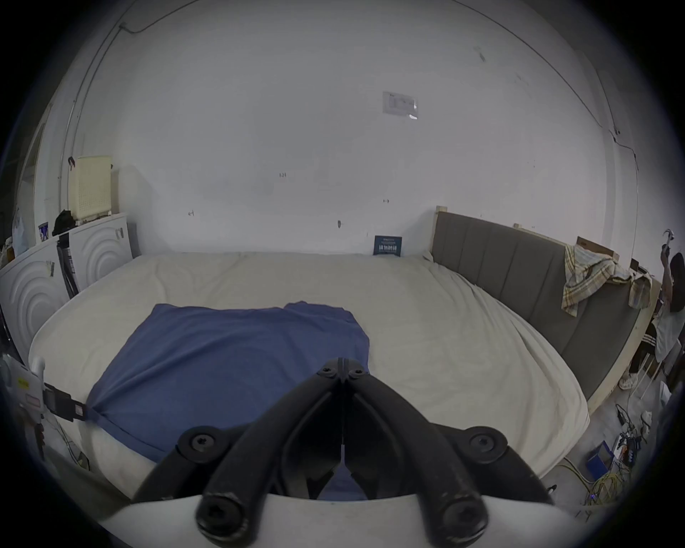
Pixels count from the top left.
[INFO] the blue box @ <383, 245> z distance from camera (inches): 48.9
